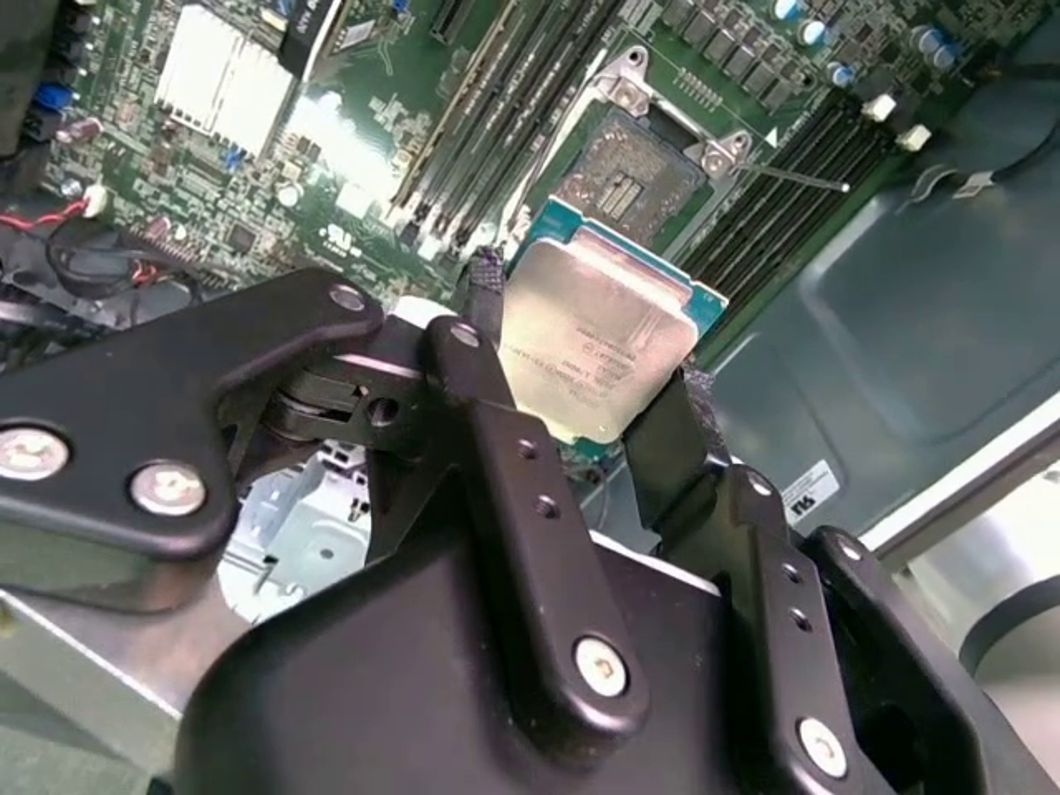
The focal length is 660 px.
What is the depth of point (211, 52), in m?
0.252
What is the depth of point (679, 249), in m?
0.298
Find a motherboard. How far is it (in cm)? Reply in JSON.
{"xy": [716, 128], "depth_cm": 27.0}
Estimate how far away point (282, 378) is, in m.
0.090
